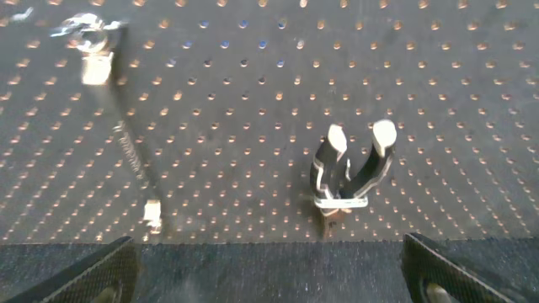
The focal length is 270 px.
Q1. In this wrist-cam shot, is the wrench at pixel [126, 143] on the left or the right side of the fingers?
A1. left

Q2. Suppose you drive the end effector forward by 6 cm. Would you still come up short of the wrench at pixel [126, 143]?
A2. Yes

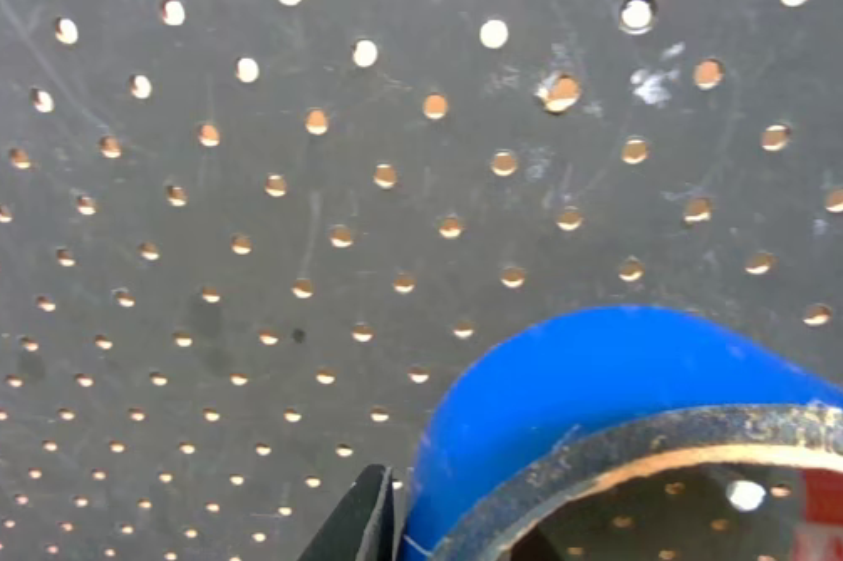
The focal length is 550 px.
Q3. In this wrist-cam shot, is the pegboard at pixel [146, 198] on the left or the right side of the fingers?
A3. left

Q4. Suppose you drive the end effector forward by 9 cm. Would you still come up short of the pegboard at pixel [146, 198]?
A4. No

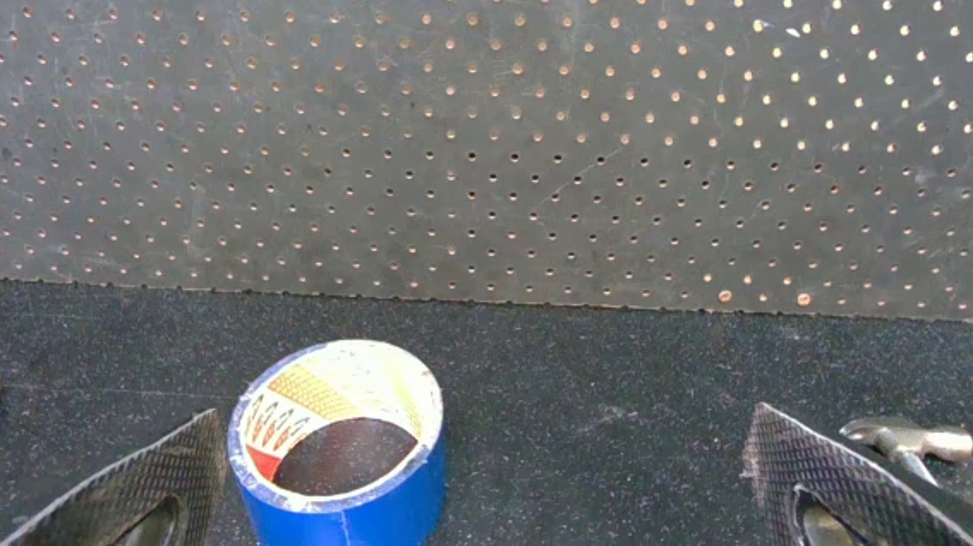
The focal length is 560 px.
Q5. In this wrist-cam shot, is the blue tape roll at pixel [340, 440] on the left or the right side of the fingers?
A5. left

Q6. Suppose you drive the end effector forward by 18 cm. Would you still come up short of the hammer at pixel [906, 440]?
A6. No

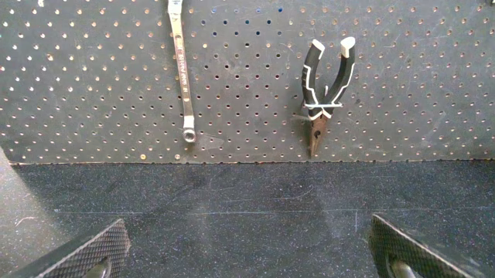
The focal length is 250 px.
Q7. In this wrist-cam shot, is the wrench at pixel [180, 69] on the left or the right side of the fingers?
A7. left

Q8. Suppose you drive the end effector forward by 18 cm. Would you still come up short of the wrench at pixel [180, 69]?
A8. Yes

